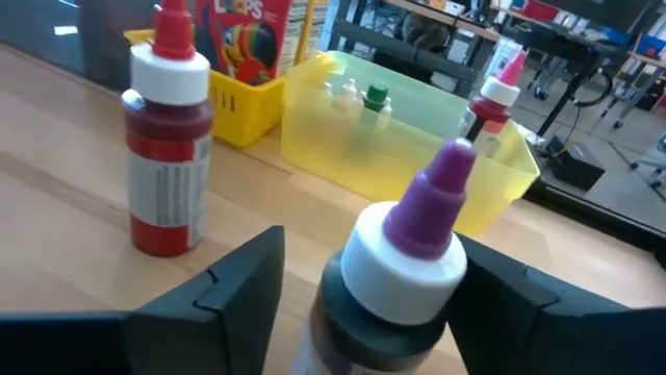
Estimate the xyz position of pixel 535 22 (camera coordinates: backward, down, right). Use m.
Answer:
(-2.656, -1.295, 1.634)

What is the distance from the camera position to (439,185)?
0.218 ft

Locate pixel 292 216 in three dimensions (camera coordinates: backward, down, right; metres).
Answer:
(-0.219, 0.020, -0.024)

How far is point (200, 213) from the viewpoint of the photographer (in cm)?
16.7

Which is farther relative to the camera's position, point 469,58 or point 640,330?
point 469,58

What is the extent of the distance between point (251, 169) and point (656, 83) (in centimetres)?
676.7

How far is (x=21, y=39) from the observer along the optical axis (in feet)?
0.932

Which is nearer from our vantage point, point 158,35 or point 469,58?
point 158,35

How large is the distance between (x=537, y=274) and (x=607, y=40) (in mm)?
3207

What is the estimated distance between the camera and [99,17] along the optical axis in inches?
9.64

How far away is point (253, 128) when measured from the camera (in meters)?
0.255

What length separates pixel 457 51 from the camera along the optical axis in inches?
128.44

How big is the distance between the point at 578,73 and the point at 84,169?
3.334 metres

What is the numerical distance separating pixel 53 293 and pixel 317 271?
118 mm

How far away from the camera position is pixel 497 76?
26.9 cm

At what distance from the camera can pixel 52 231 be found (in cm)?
16.1

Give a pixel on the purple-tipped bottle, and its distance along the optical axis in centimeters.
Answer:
(401,273), 6.9 centimeters

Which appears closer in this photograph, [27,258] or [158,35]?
[158,35]

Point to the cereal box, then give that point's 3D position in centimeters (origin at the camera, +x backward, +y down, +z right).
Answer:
(250, 29), at (-25.0, -11.6, -5.9)
